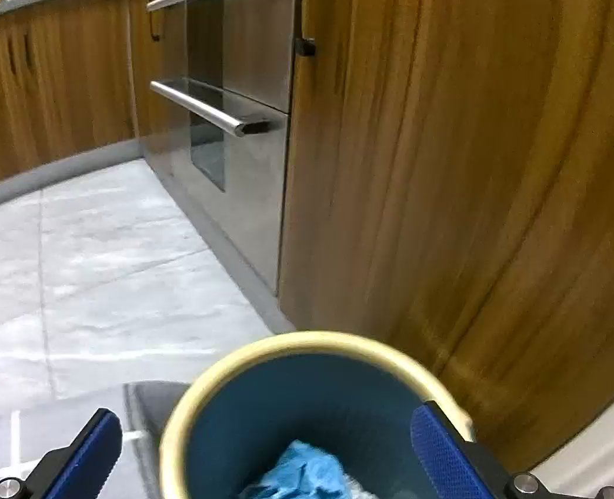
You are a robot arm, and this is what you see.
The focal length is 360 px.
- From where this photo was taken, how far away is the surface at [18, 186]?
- 1.066 metres
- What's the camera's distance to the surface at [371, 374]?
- 0.349 metres
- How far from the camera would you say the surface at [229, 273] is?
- 0.809 metres
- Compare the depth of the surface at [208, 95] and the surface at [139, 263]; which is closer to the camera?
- the surface at [208, 95]
